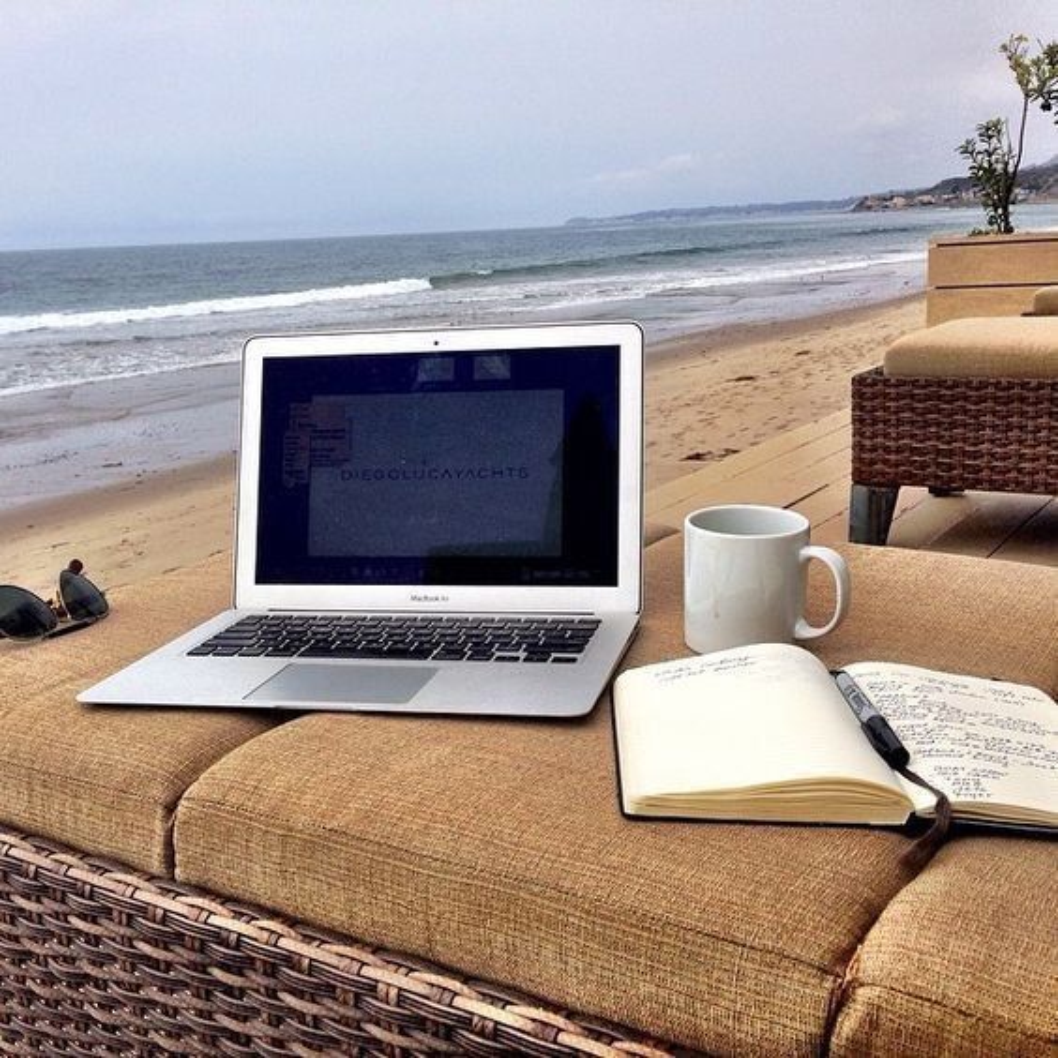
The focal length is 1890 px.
The camera is separated from the laptop @ (423, 526) by 138 cm.
The estimated depth of the dark screen display @ (441, 468) from the camera is 138 cm.
The white ceramic mug @ (751, 578) sits 126 cm from the camera.
The segment joining the spot at pixel (856, 805) and the dark screen display @ (441, 468) has a length of 46 cm.
